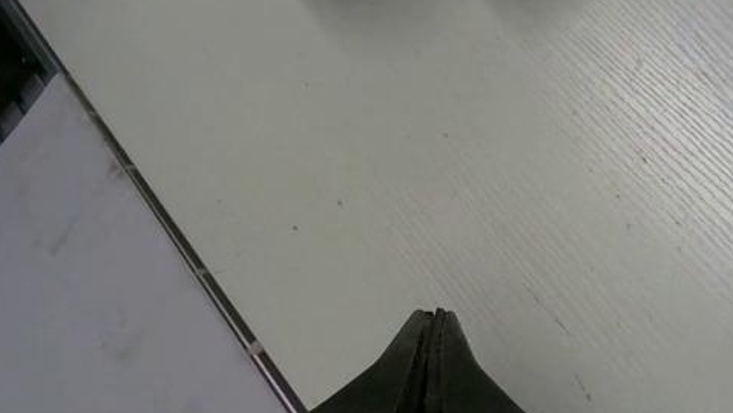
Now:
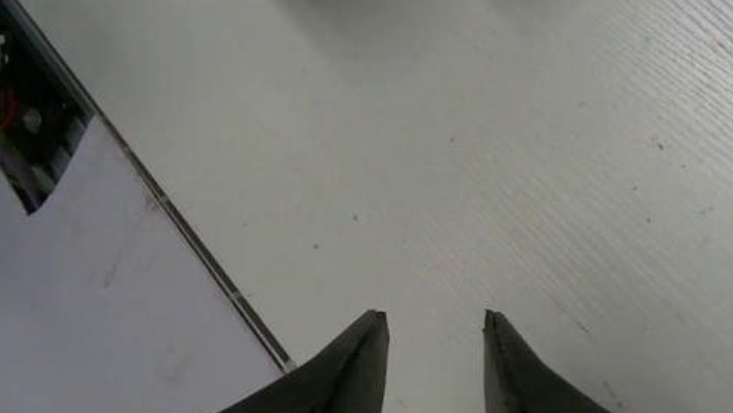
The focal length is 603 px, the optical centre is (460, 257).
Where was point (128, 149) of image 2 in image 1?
[93, 113]
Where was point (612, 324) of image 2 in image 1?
[587, 321]
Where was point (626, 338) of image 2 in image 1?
[599, 334]
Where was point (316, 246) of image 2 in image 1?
[295, 227]
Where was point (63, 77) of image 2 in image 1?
[23, 30]
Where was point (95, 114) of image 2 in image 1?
[59, 72]
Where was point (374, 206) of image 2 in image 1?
[361, 193]
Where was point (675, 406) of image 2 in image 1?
[639, 399]
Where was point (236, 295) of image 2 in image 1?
[203, 271]
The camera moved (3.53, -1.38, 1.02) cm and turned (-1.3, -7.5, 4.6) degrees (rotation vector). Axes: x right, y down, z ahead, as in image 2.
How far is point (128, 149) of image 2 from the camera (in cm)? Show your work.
Match in image 1: (93, 113)
Lens distortion: small
With the camera's turn undone = (93, 113) rotated by (1.3, 7.5, -4.6) degrees = (182, 134)
Parallax in x = 182 − 128 = 54 px
Pixels from centre = 182 − 460 = -278 px
Depth = (focal length × move right − pixels from centre × move ahead) ÷ parallax = (603 × 3.53 − (-278) × 1.02) ÷ 54 = (2128.59 − (-283.56)) ÷ 54 = 2412.15 ÷ 54 = 44.7 cm
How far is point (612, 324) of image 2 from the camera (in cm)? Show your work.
Match in image 1: (587, 321)
Lens distortion: small
With the camera's turn undone = (587, 321) rotated by (1.3, 7.5, -4.6) degrees = (676, 295)
Parallax in x = 676 − 612 = 64 px
Pixels from centre = 676 − 460 = 216 px
Depth = (focal length × move right − pixels from centre × move ahead) ÷ parallax = (603 × 3.53 − 216 × 1.02) ÷ 64 = (2128.59 − 220.32) ÷ 64 = 1908.27 ÷ 64 = 29.8 cm
